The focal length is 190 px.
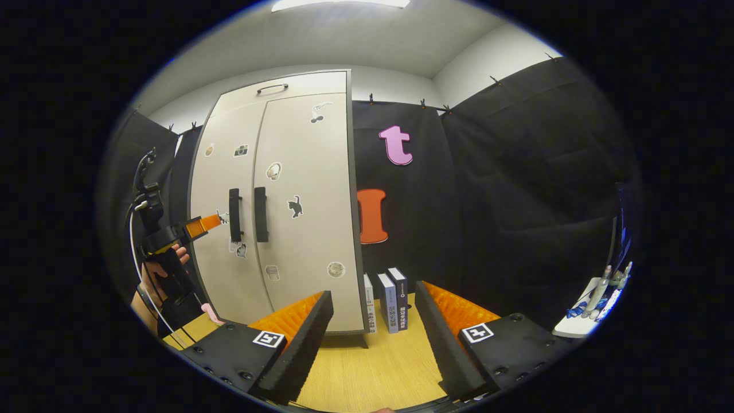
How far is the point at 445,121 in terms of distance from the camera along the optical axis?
3.504 feet

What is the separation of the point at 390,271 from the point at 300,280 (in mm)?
410

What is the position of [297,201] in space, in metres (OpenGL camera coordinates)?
(-0.161, 0.025, -0.403)

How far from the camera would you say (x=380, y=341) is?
52.6cm

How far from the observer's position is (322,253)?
40.8 centimetres

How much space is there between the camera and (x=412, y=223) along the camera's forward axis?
0.976 meters

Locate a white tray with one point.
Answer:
[574, 327]

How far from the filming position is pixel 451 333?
6.8cm

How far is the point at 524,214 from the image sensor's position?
664mm

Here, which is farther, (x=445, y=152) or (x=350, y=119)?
(x=445, y=152)

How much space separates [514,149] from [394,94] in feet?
3.937

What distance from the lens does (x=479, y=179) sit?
910 millimetres

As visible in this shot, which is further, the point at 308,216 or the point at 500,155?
the point at 500,155

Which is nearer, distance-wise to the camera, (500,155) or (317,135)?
(317,135)

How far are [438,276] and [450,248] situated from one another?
21.0 centimetres

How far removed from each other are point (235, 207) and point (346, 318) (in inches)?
16.96

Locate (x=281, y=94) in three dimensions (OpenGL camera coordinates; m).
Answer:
(-0.274, 0.420, -0.425)

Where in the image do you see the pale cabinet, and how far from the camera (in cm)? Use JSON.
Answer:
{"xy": [298, 171], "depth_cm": 40.7}

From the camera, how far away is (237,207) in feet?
1.179
